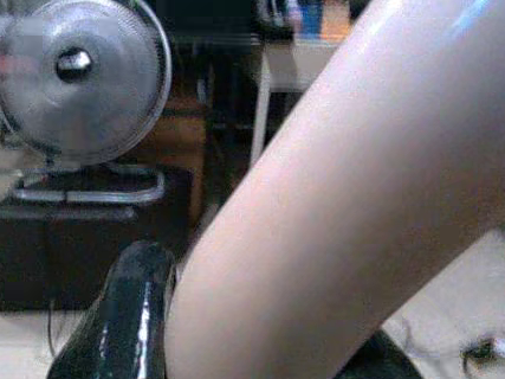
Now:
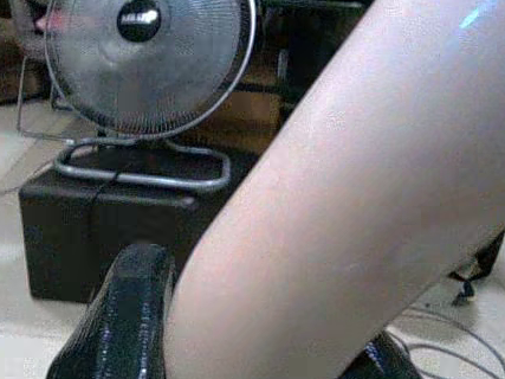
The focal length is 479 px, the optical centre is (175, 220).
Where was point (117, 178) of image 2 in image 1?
[67, 199]
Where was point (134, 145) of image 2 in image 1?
[79, 169]
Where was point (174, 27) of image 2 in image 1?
[105, 68]
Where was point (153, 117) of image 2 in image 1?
[95, 144]
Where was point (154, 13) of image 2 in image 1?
[86, 57]
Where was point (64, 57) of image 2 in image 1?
[11, 97]
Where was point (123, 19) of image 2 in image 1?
[61, 63]
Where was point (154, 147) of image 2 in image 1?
[97, 170]
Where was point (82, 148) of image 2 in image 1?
[33, 176]
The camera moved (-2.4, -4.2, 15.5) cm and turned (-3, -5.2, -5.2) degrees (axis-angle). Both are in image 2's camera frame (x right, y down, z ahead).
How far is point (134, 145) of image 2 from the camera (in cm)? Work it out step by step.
Same point in image 1: (79, 169)
Lens distortion: small
Without the rotation = (79, 169) rotated by (3, 5.2, 5.2) degrees = (129, 138)
Shift in y = 138 - 145 = -7 px, too small to triangulate
Depth ≈ 112.1 cm
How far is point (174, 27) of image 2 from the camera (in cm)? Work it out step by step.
Same point in image 1: (105, 68)
Lens distortion: small
Without the rotation = (105, 68) rotated by (3, 5.2, 5.2) degrees = (163, 37)
Shift in x = 163 - 174 = -11 px
Pixels from centre = 163 - 175 = -12 px
Depth = (focal length * move right - pixels from centre * move ahead) / shift = (479 * (-2.4) - (-12) * 15.5) / (-11) = (-1149.6 - (-186)) / (-11) = -963.6 / (-11) = 87.6 cm
